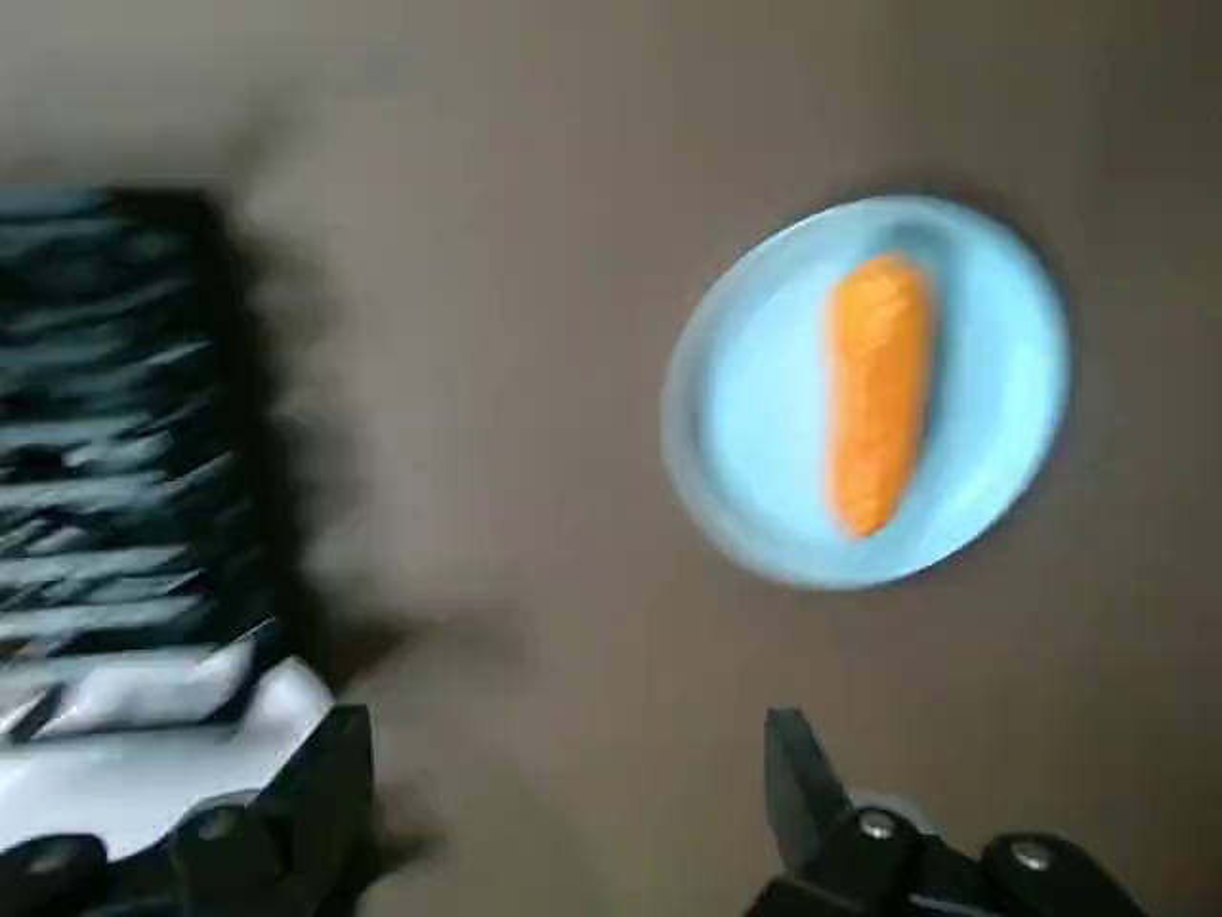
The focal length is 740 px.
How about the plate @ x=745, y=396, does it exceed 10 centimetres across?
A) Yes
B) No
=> A)
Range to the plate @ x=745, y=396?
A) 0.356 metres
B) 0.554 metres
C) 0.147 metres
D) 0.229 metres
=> A)
